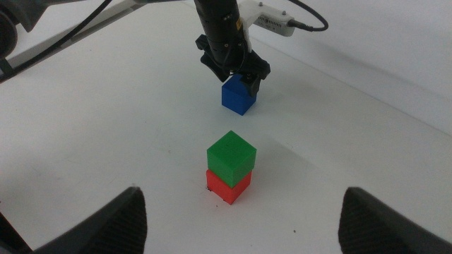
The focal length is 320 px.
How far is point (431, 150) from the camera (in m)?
0.569
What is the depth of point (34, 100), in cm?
61.2
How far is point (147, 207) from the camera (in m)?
0.490
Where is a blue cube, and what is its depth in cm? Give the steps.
Position in the image: (237, 101)
Opposite edges: (225, 83), (249, 107)
Size in the image = √((249 − 225)² + (107 − 83)²) = 34 px
Actual size ≈ 6.5 cm
Depth = focal length × actual size / size in the image = 320 × 6.5 / 34 = 61.2 cm
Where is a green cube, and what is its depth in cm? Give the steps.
Position in the image: (231, 154)
Opposite edges: (215, 173), (246, 142)
Size in the image = √((246 − 215)² + (173 − 142)²) = 44 px
Actual size ≈ 6.4 cm
Depth = focal length × actual size / size in the image = 320 × 6.4 / 44 = 46.5 cm
